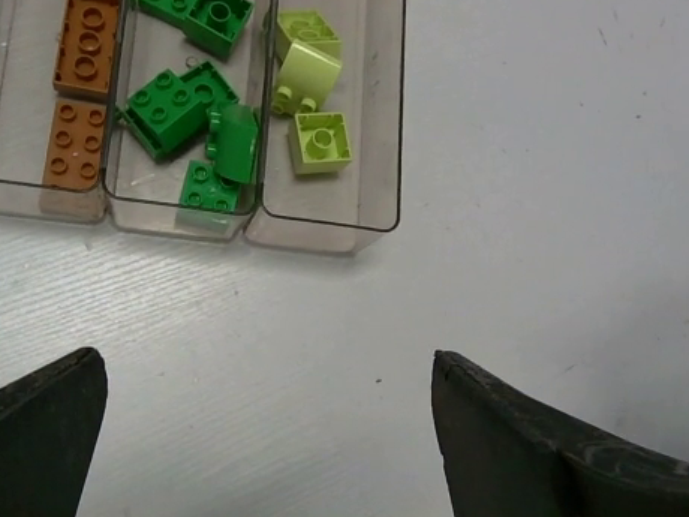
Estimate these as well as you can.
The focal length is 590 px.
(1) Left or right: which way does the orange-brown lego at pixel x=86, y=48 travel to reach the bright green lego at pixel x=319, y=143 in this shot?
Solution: Right
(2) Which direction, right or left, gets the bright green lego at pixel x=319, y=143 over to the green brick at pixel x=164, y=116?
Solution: Left
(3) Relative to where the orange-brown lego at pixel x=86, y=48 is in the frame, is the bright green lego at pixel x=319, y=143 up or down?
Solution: Down
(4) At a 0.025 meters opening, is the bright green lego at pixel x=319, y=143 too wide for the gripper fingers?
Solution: Yes
